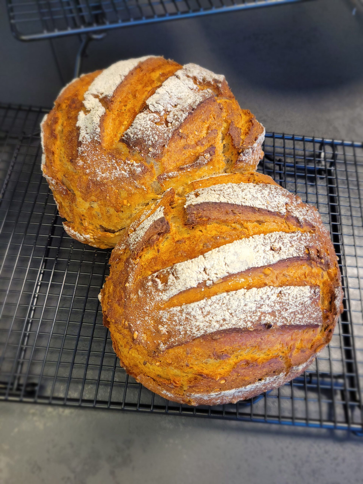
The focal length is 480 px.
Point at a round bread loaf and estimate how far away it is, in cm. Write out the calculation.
Position in the image: (222, 290)
Edges: (119, 357), (321, 224)
Apparent size = sqrt((321 - 119)^2 + (357 - 224)^2) = 242 px
True size ≈ 21.0 cm
Distance = focal length * true size / apparent size = 480 * 21.0 / 242 = 41.7 cm
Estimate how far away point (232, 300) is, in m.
0.395
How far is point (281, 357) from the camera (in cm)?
41.9
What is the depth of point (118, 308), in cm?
42.9
